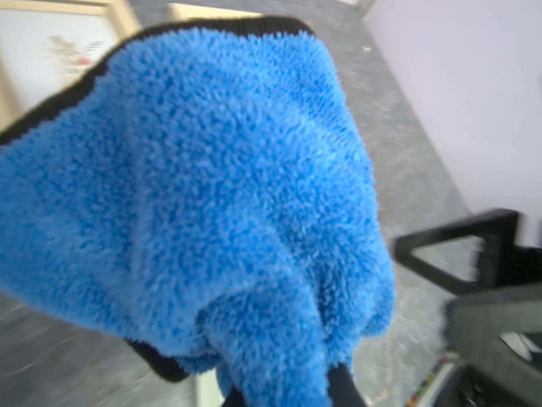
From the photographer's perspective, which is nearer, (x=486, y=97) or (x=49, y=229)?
(x=49, y=229)

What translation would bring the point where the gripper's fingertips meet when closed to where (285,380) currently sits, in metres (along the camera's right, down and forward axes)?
(-0.002, -0.015, -0.049)

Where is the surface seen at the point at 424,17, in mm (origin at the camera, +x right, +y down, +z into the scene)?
(357, -404, 504)

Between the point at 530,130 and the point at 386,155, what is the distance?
0.292m

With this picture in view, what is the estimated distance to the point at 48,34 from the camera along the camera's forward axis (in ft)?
0.768

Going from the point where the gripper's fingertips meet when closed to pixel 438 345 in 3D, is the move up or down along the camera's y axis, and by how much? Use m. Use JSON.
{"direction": "down", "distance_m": 0.137}

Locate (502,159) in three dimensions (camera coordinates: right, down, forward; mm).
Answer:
(489, -86, 453)

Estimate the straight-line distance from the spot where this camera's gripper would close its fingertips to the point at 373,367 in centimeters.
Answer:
23.3

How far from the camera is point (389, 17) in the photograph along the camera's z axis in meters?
0.554

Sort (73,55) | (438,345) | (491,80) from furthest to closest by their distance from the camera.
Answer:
(491,80)
(438,345)
(73,55)

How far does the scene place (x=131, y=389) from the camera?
0.573 feet

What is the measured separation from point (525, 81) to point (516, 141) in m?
0.105

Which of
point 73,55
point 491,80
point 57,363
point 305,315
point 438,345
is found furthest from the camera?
point 491,80

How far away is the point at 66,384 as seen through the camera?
0.163m

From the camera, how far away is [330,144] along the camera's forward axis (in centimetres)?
6.2

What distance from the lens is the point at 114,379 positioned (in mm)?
173

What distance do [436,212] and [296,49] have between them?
19.05 inches

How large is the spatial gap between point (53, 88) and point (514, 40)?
2.340ft

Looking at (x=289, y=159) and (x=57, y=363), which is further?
(x=57, y=363)

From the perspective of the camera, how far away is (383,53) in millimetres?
580

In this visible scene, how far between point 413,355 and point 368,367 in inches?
3.14

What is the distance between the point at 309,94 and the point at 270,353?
0.062 meters

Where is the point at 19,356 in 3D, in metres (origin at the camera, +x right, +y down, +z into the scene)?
(-0.166, 0.095, 0.161)

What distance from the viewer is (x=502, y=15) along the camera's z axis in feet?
1.336

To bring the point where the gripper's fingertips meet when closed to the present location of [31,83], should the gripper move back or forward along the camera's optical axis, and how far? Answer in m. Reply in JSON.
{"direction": "forward", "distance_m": 0.118}

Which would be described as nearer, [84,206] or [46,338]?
[84,206]

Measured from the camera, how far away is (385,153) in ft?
1.380
